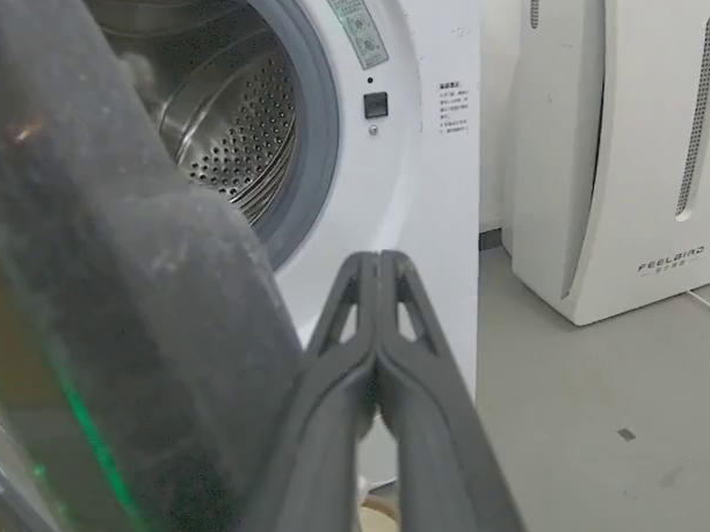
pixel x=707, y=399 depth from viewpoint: 78.6 cm
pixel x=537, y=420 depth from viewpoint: 79.2 cm
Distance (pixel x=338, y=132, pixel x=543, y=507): 49.9 cm
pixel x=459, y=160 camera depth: 52.2 cm
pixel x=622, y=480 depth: 69.0 cm
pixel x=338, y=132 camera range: 49.4 cm
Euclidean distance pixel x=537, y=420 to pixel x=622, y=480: 13.5 cm
